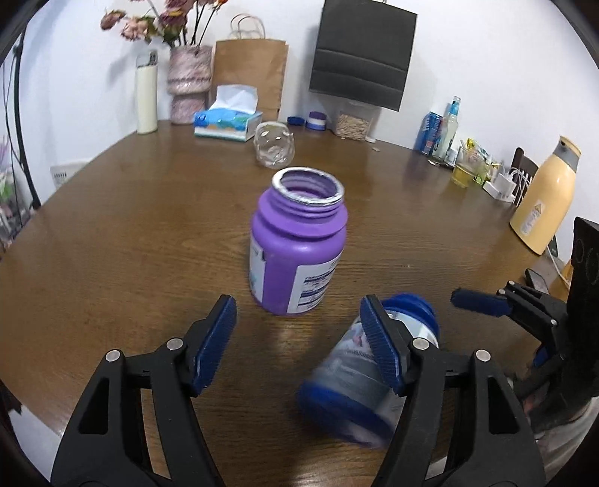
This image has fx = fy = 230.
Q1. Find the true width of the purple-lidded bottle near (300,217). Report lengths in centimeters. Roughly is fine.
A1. 6 cm.

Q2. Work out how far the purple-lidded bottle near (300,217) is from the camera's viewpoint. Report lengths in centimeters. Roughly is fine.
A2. 12 cm.

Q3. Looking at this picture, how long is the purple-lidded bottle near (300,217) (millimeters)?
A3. 103 mm.

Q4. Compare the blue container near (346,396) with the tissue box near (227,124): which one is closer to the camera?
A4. The blue container.

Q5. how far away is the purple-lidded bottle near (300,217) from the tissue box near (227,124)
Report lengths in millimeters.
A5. 415 mm.

